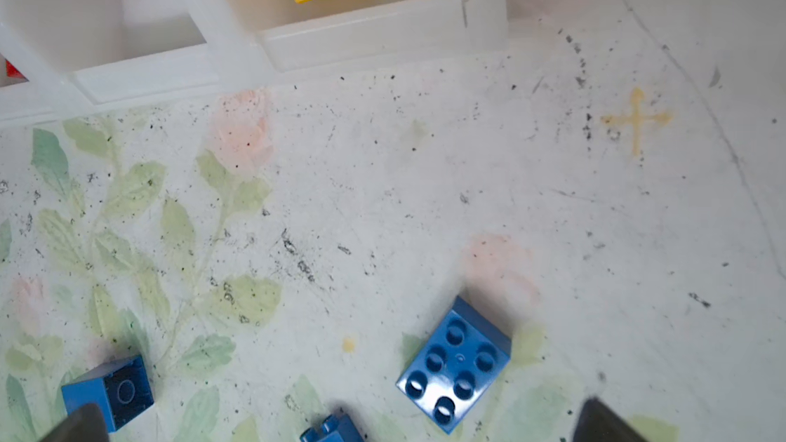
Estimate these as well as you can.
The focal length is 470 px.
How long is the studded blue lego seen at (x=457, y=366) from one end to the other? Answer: 2.0 in
